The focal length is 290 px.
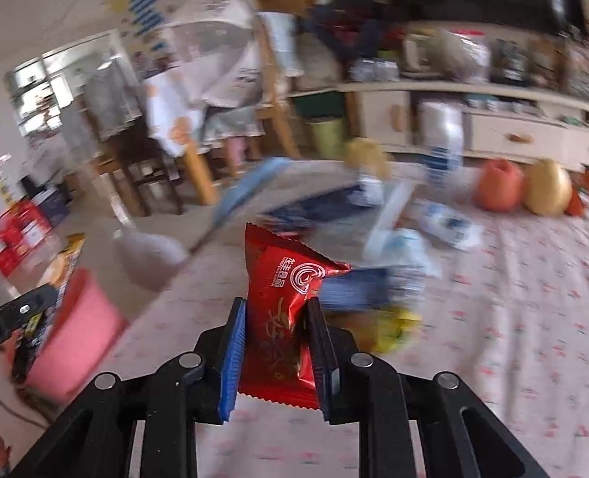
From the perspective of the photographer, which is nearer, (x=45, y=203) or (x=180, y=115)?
(x=180, y=115)

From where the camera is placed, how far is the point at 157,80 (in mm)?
1095

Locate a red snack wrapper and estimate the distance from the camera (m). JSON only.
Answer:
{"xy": [283, 317], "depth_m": 0.104}

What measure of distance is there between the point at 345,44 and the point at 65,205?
10.057 feet

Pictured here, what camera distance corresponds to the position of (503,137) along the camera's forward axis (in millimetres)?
1019

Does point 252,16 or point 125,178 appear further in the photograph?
point 125,178

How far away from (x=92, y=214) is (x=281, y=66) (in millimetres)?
2075

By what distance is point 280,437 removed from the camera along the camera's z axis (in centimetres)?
18.6

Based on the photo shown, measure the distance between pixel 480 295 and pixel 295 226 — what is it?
22.2 cm

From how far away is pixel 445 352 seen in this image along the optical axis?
0.21 metres

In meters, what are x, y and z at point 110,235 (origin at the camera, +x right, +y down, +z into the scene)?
(-1.242, -0.017, 1.648)

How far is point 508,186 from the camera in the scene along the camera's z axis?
11.42 inches

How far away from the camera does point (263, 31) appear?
1.07 meters

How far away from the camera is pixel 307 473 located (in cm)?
15.8

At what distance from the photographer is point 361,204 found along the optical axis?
29.6cm

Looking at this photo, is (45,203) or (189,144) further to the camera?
(45,203)

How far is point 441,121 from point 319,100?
50.13 inches

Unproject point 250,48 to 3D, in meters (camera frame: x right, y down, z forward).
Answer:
(-0.198, -0.895, 1.114)
